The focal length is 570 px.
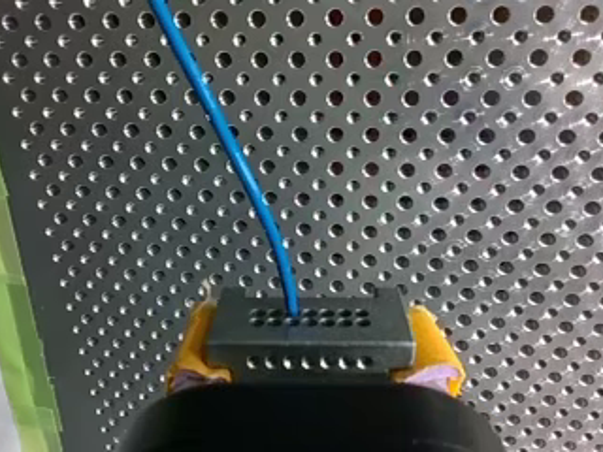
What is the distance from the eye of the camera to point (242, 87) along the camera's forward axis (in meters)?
0.313

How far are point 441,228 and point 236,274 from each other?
13.4 centimetres

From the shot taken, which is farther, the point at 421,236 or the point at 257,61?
the point at 421,236

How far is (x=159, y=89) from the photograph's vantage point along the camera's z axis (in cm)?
32.2

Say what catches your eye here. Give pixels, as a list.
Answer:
- black connector (311, 338)
- blue cable (225, 142)

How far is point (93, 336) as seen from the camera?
1.361 ft

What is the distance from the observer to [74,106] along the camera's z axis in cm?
33.4

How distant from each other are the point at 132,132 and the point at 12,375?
0.796 feet

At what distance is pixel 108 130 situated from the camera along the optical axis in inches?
13.31

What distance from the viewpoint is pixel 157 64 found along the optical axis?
31.9cm

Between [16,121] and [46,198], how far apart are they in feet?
0.167

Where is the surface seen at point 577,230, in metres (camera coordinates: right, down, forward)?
(0.155, 0.003, 0.321)

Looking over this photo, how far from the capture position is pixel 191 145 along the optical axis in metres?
0.334

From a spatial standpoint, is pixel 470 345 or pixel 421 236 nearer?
pixel 421 236

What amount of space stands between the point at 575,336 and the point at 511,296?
4.9 centimetres

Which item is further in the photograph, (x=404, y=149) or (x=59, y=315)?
(x=59, y=315)

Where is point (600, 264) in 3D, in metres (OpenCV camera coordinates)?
(0.172, 0.022, 0.328)

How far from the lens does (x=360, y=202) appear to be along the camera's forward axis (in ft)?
1.093
